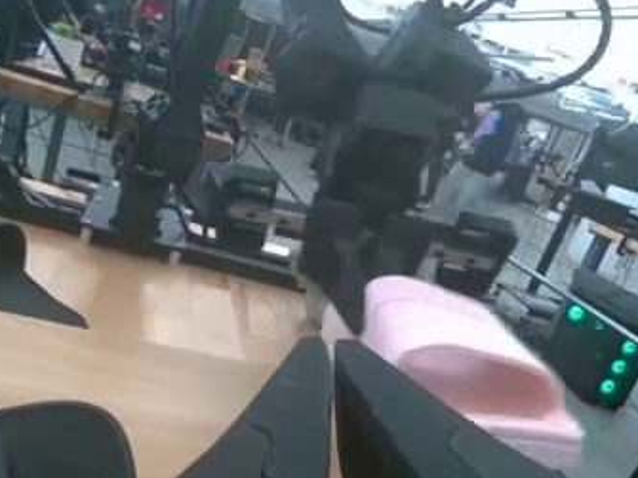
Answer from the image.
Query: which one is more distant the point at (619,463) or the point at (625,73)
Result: point at (625,73)
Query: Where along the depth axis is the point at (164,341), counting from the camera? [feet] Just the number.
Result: 1.8
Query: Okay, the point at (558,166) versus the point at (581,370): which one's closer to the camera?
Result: point at (581,370)
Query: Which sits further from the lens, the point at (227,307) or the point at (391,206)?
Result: point at (227,307)
